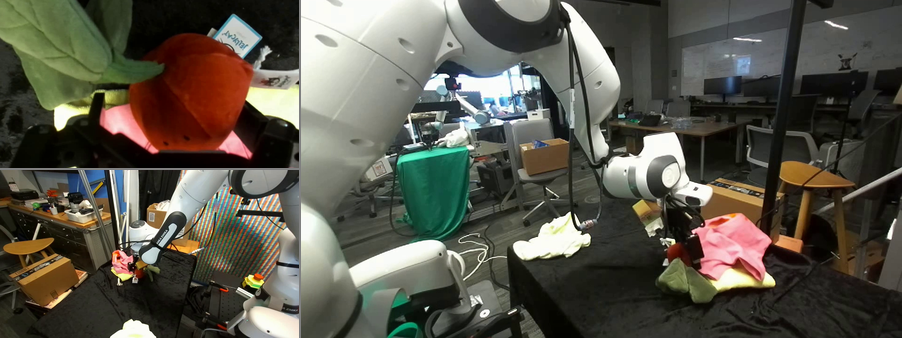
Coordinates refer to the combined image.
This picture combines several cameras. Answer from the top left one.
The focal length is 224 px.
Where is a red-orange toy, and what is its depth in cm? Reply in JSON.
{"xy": [193, 89], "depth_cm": 11.4}
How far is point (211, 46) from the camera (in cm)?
12.5
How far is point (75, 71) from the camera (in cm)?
10.8
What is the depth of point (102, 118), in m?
0.14
